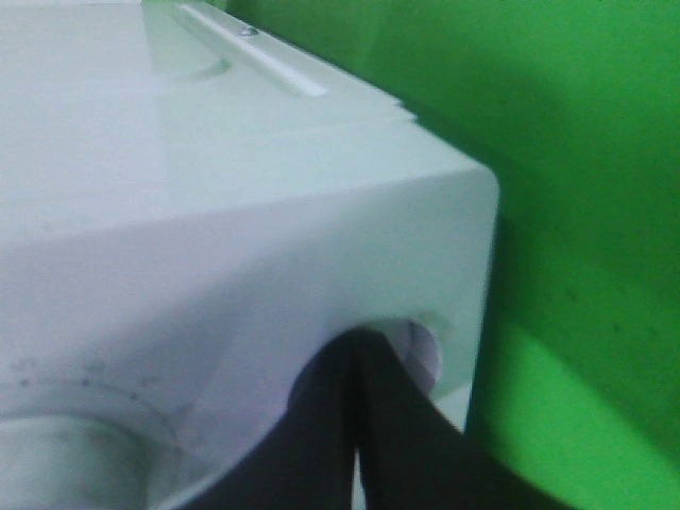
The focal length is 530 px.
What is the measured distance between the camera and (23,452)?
0.262 feet

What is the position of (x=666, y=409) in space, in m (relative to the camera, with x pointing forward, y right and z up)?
(0.098, 0.060, -0.032)

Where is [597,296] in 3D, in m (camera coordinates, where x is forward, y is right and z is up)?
(0.109, 0.052, -0.012)

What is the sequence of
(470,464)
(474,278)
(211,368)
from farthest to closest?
(474,278), (211,368), (470,464)

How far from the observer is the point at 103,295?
0.084m

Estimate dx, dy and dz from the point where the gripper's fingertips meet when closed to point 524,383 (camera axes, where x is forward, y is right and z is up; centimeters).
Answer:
(1.3, 4.6, -0.5)

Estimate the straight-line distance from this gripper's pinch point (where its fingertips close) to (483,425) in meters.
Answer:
0.055

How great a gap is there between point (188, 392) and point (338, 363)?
0.090ft

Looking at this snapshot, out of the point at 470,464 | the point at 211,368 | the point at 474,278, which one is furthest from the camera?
the point at 474,278

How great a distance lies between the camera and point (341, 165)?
0.106 meters

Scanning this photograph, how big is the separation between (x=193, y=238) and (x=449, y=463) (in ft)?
0.168

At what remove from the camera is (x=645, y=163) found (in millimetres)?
95

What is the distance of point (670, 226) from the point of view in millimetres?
92

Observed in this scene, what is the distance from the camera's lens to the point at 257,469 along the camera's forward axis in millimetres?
67

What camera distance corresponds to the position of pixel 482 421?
0.151m

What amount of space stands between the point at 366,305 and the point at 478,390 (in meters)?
0.063

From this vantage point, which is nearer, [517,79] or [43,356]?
[43,356]

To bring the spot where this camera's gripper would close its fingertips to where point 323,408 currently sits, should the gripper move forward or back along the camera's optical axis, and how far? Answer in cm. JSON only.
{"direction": "back", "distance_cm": 3.6}

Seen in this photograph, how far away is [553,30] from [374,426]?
0.290 ft

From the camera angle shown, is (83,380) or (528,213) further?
(528,213)

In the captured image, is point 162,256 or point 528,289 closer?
point 162,256

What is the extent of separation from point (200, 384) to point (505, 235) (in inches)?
3.14

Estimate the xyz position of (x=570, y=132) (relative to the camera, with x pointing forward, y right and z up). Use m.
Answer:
(0.110, 0.047, 0.021)

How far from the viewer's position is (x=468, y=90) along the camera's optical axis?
0.461 feet

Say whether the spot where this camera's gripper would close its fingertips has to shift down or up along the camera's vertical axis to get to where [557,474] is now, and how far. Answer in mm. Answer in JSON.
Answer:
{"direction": "down", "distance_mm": 25}

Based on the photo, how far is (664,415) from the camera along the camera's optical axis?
99mm

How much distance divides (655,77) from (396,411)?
7.2cm
